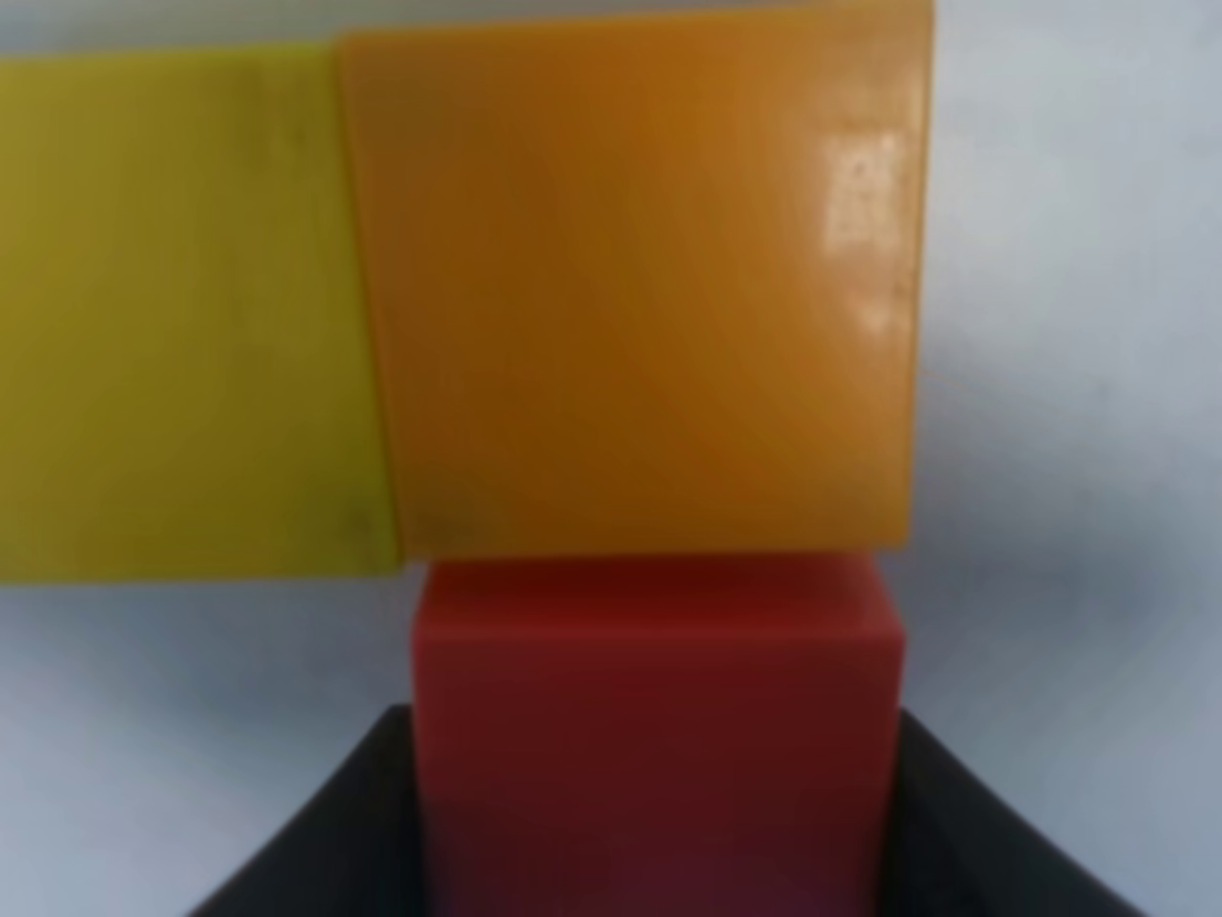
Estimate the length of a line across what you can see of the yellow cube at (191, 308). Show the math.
Physical size: about 4.1 cm
Edges: (184, 51), (200, 578)
Apparent size = sqrt((200 - 184)^2 + (578 - 51)^2) = 527 px
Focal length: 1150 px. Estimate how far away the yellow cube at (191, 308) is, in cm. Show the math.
Depth = focal length * physical size / apparent size = 1150 * 4.1 / 527 = 8.9 cm
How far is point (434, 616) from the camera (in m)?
0.10
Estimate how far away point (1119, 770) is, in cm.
14.8
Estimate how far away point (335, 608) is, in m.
0.14
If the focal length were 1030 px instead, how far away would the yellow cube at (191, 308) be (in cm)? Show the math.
Depth = focal length * physical size / apparent size = 1030 * 4.1 / 527 = 8.0 cm
